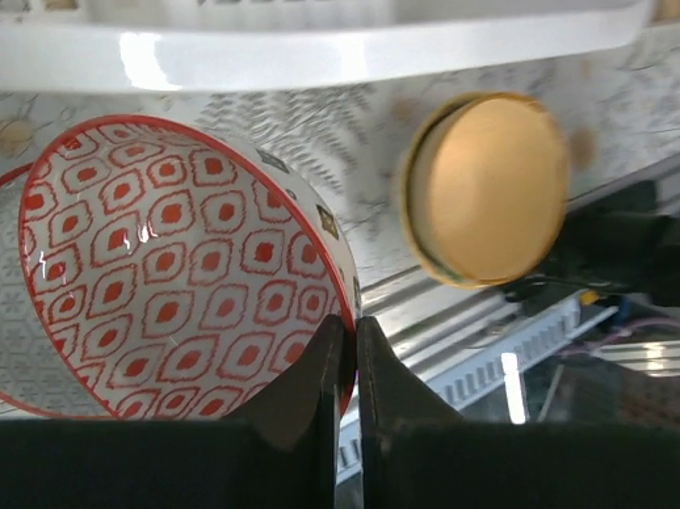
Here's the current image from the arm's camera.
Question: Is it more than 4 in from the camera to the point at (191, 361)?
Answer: yes

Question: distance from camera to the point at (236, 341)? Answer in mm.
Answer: 178

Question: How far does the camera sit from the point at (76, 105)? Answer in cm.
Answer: 25.7

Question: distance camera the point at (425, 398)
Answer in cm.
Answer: 8.8

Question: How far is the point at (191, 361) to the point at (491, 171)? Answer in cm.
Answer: 23.5

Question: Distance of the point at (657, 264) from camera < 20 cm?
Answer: no

